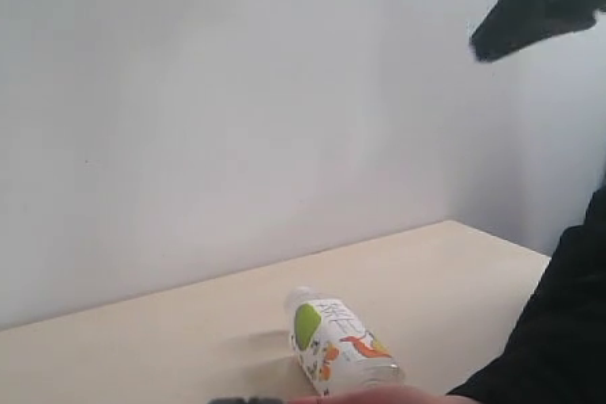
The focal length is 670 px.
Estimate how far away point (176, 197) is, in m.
0.747
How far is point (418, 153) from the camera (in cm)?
96.6
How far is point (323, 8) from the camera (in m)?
0.760
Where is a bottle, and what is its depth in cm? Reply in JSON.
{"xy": [336, 342], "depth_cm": 58.1}
